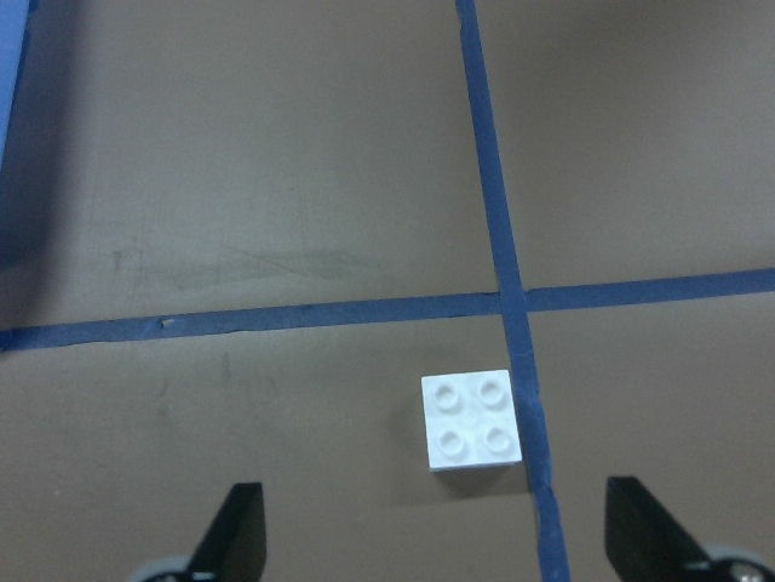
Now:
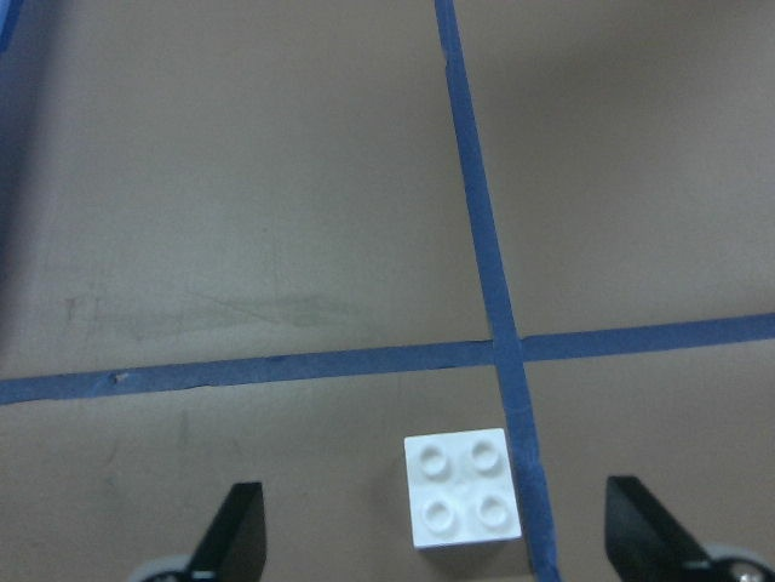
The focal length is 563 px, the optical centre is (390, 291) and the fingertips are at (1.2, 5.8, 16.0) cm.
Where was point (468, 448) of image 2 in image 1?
[476, 386]
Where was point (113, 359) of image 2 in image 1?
[159, 306]
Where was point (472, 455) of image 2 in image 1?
[481, 392]
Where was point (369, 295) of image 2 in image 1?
[389, 250]
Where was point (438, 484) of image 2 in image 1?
[451, 416]
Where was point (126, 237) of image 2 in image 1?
[163, 194]
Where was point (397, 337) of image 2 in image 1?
[414, 289]
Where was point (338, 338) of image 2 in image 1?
[360, 289]
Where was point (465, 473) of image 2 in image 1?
[474, 407]
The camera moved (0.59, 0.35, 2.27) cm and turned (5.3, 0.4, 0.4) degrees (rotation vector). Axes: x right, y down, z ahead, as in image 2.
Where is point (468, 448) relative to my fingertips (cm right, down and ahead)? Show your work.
In image 1: (476, 386)
Lens distortion: small
With the camera's turn undone = (476, 386) rotated by (-5.3, -0.4, -0.4) degrees = (475, 440)
Disparity in y = 440 - 448 = -8 px, too small to triangulate
Depth by eye: about 17.5 cm
Right of the camera = (x - centre x) * depth / focal length = (468 - 390) * 17.5 / 563 = 2.4 cm
Down from the camera = (y - centre y) * depth / focal length = (448 - 291) * 17.5 / 563 = 4.9 cm
Offset = (right, down, depth) - fingertips = (2.4, 4.9, 17.5) - (1.2, 5.8, 16.0) = (1.2, -0.9, 1.5) cm
If I closed now, would that point be between the fingertips? no
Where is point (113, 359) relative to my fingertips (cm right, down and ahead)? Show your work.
In image 1: (159, 306)
Lens distortion: small
With the camera's turn undone = (159, 306) rotated by (-5.3, -0.4, -0.4) degrees = (153, 360)
Disparity in x = 153 - 113 = 40 px
Pixels from centre = 153 - 390 = -237 px
Depth = (focal length * move right - pixels from centre * move ahead) / disparity = (563 * 0.59 - (-237) * 2.27) / 40 = (332.17 - (-537.99)) / 40 = 870.16 / 40 = 21.8 cm
Right of the camera = (x - centre x) * depth / focal length = (113 - 390) * 21.8 / 563 = -10.7 cm
Down from the camera = (y - centre y) * depth / focal length = (359 - 291) * 21.8 / 563 = 2.6 cm
Offset = (right, down, depth) - fingertips = (-10.7, 2.6, 21.8) - (1.2, 5.8, 16.0) = (-11.9, -3.2, 5.8) cm
If I closed now, would that point be between the fingertips? no
